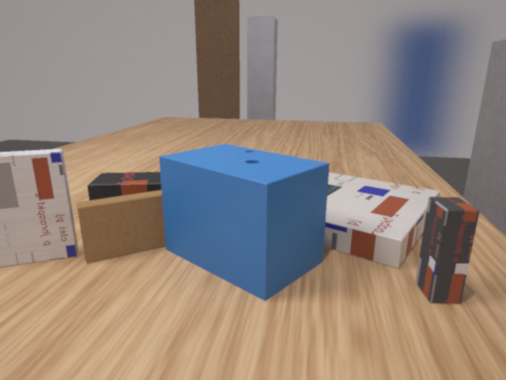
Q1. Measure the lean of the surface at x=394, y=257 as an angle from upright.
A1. about 0°

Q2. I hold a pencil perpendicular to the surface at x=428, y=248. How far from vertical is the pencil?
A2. about 90°

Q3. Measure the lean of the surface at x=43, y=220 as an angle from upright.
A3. about 0°

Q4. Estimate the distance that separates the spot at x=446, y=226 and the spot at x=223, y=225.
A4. about 126 millimetres

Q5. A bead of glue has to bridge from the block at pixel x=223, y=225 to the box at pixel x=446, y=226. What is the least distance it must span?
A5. about 61 millimetres

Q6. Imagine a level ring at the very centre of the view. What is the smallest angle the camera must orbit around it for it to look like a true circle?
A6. about 72°

